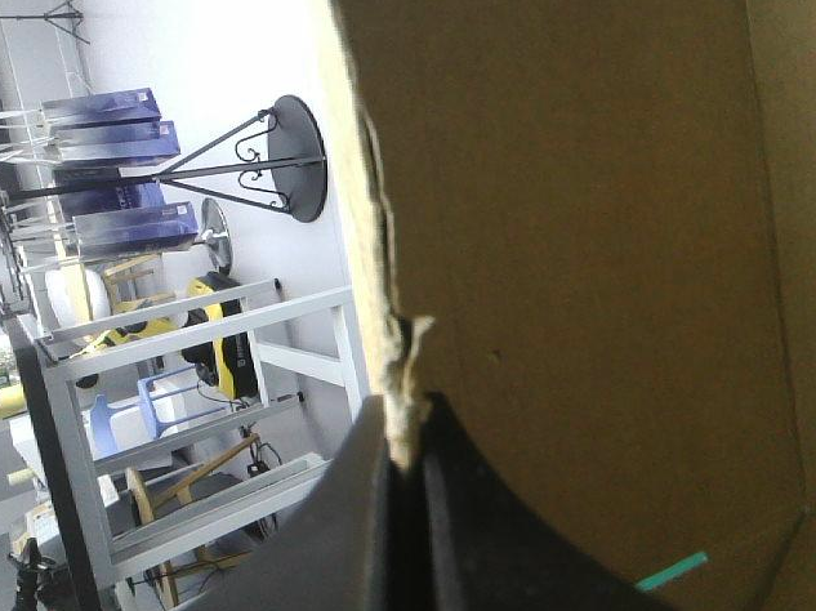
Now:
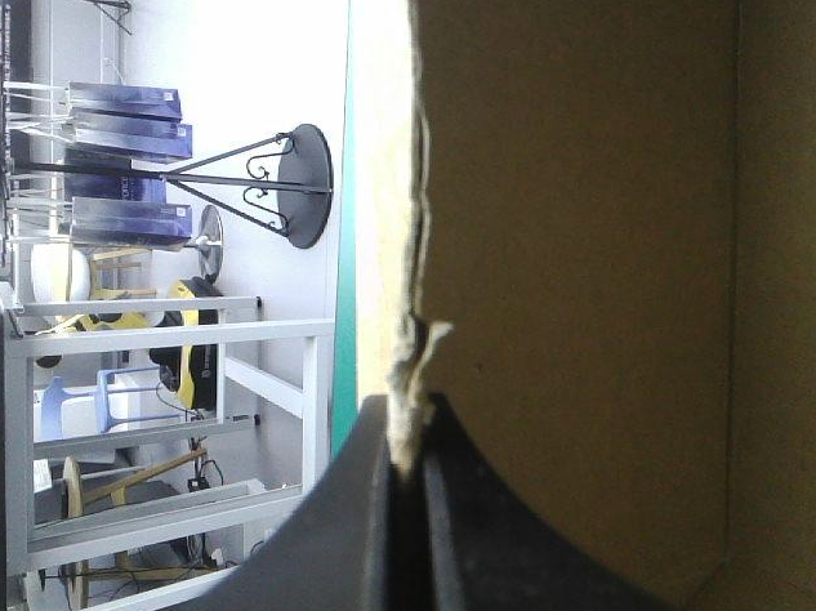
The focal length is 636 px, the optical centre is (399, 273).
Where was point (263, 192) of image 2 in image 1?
[258, 174]
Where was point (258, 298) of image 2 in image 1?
[276, 280]
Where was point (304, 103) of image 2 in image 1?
[279, 75]
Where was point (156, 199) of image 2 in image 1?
[154, 202]
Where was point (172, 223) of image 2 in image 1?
[175, 223]
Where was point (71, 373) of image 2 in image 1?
[112, 388]
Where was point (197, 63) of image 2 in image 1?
[162, 57]
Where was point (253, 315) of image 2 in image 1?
[274, 297]
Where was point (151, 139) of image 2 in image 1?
[136, 143]
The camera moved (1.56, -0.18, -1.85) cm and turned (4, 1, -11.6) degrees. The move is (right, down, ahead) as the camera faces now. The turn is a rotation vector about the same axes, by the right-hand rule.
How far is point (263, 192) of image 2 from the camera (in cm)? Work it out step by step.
In image 1: (258, 174)
Lens distortion: small
Corrected for the turn = (258, 174) rotated by (-4, -1, 11.6) degrees = (266, 191)
Parallax in x = 266 - 263 = 3 px, too small to triangulate
Depth by eye ≈ 297.7 cm
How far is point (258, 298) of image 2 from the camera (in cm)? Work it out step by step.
In image 1: (276, 280)
Lens distortion: small
Corrected for the turn = (276, 280) rotated by (-4, -1, 11.6) degrees = (261, 298)
Parallax in x = 261 - 258 = 3 px, too small to triangulate
Depth by eye ≈ 307.7 cm
